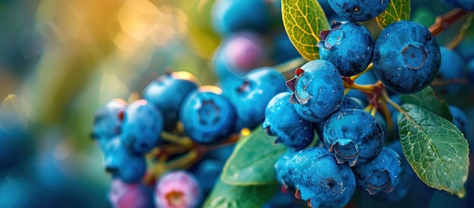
Operator: What distance is the green leaf at [434, 149] from the camera at?
Options: 10.5 centimetres | 15.7 centimetres | 23.5 centimetres | 35.2 centimetres
Robot: 15.7 centimetres
Operator: how wide the green leaf at [434, 149] is, in centimeters?
Robot: 1.2 centimetres
Operator: Estimate the real-world distance between the blueberry at [406, 57] and the green leaf at [434, 149].
Options: 2.0 centimetres | 4.0 centimetres
Robot: 2.0 centimetres
Operator: How far does the camera sit from the blueberry at [406, 57]?
Options: 15.4 centimetres | 26.8 centimetres
Robot: 15.4 centimetres
